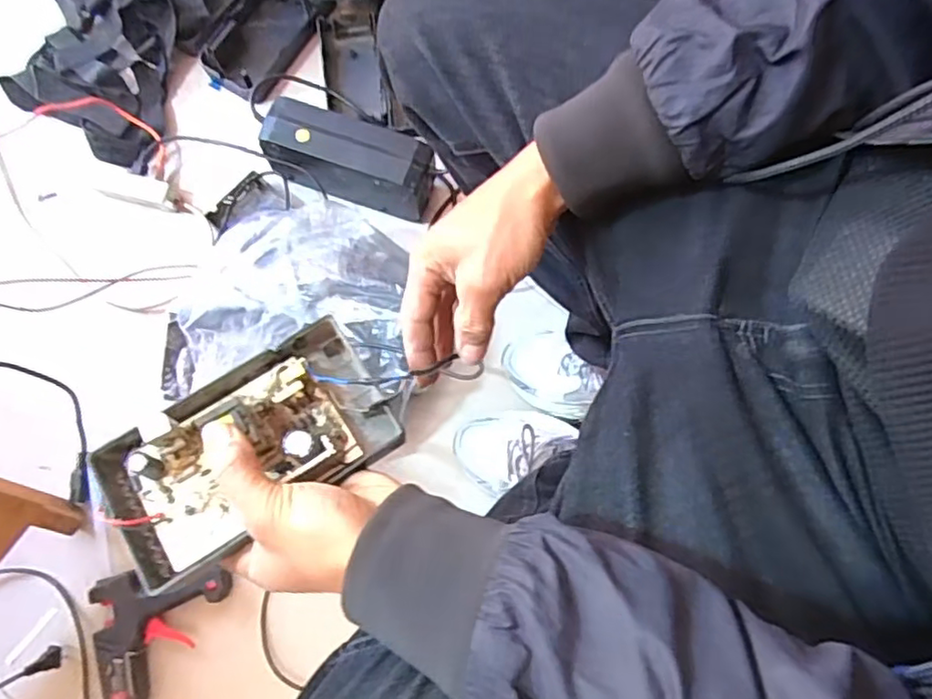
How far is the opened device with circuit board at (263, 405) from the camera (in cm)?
39.0
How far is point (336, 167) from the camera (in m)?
0.788
